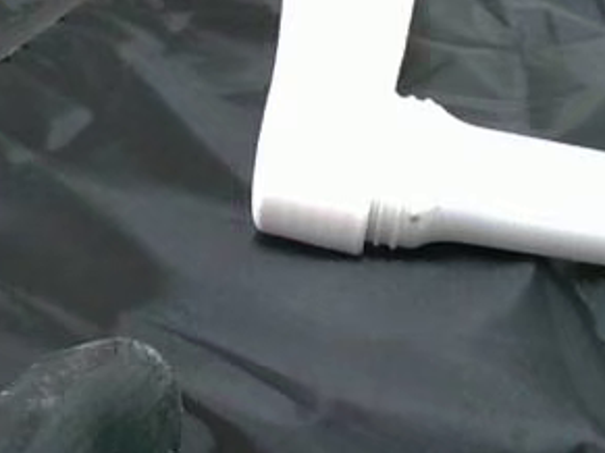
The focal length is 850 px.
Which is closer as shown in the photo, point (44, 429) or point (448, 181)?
point (44, 429)

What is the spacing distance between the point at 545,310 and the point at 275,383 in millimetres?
89

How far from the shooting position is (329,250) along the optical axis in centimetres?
27.1

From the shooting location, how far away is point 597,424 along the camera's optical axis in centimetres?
21.9

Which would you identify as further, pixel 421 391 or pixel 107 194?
pixel 107 194

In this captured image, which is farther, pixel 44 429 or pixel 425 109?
pixel 425 109

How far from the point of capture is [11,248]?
0.261 meters

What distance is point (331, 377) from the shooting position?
0.733ft

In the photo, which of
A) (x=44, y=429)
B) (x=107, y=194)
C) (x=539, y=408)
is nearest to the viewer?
(x=44, y=429)

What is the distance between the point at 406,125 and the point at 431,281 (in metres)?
0.048

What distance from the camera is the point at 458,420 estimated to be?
0.217 meters

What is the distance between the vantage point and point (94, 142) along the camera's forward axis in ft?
1.054

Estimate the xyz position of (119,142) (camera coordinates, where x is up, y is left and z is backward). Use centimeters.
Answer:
(3.0, 6.7, -32.2)

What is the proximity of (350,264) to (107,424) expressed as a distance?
190 mm

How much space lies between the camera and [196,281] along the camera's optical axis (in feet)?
0.829

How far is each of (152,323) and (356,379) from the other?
5.8cm

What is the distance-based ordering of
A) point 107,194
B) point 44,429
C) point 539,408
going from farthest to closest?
point 107,194, point 539,408, point 44,429

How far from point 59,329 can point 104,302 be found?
16 millimetres

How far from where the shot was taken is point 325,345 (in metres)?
0.233

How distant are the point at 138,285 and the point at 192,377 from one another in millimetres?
41

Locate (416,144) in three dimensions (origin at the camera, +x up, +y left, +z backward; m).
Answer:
(0.024, -0.034, -0.254)

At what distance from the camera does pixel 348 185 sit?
0.253m

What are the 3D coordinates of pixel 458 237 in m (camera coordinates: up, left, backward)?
(-0.004, -0.049, -0.263)
